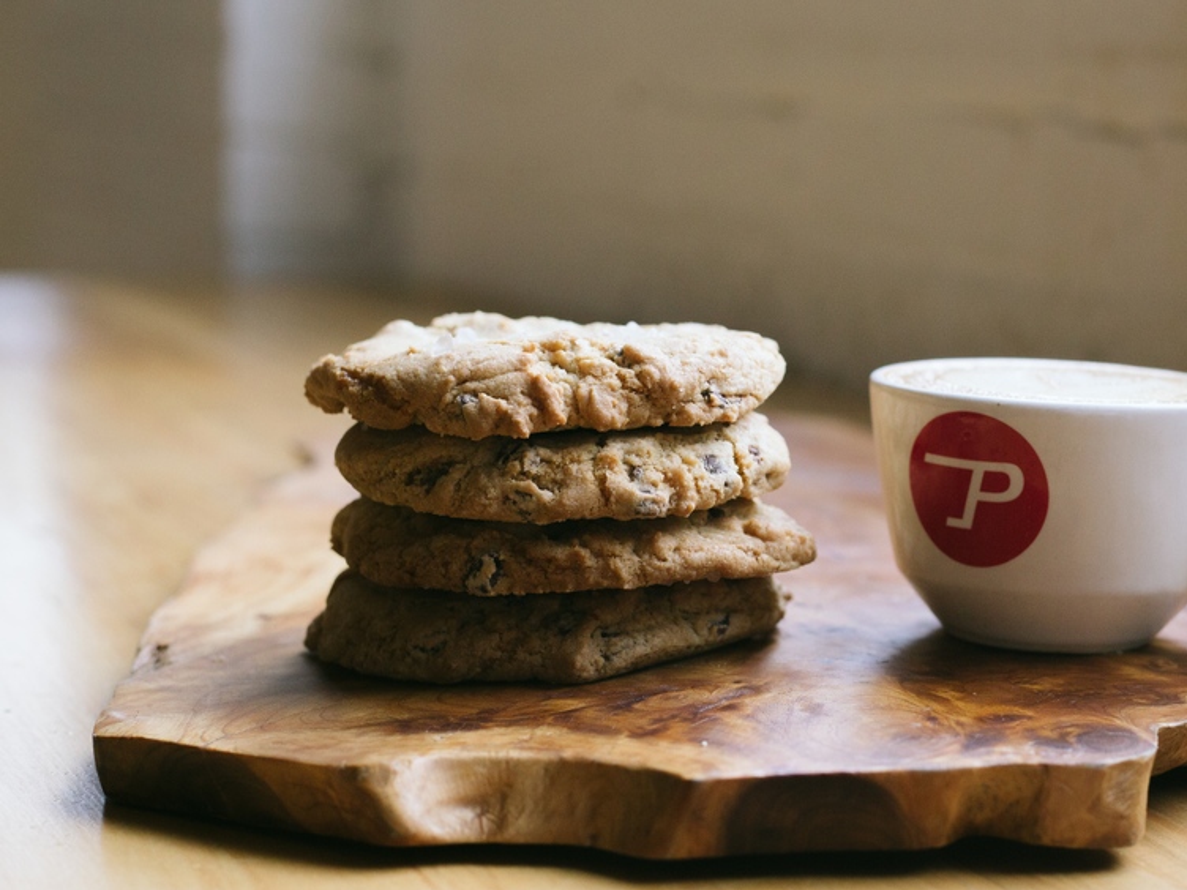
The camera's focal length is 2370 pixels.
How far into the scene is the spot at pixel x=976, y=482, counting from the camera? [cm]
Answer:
Around 54.9cm
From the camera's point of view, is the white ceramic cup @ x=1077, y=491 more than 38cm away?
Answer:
Yes
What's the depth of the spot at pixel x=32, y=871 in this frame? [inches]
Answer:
Around 18.3in
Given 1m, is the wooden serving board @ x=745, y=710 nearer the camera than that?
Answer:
Yes
